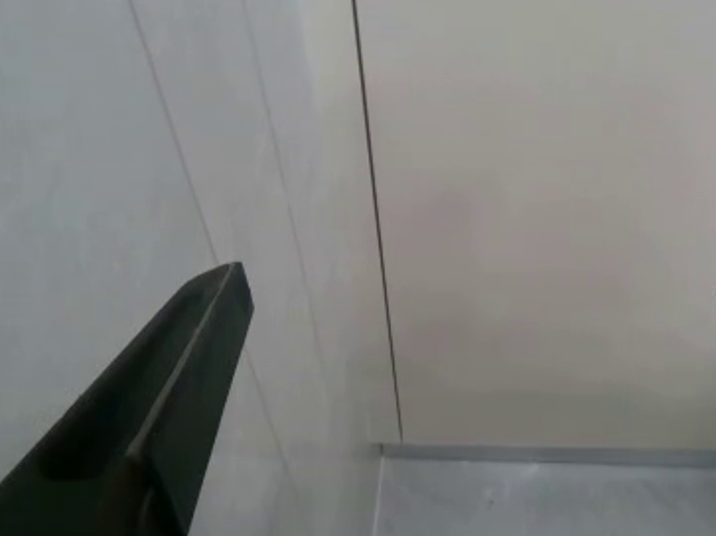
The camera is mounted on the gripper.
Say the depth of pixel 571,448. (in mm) 801 millimetres
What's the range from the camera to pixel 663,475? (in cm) 75.2 centimetres
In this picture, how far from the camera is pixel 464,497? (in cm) 76.9 centimetres
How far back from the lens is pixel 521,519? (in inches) 29.2 inches
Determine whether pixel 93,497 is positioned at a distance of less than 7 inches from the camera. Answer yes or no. yes
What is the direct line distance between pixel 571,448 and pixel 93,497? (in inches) 32.0 inches
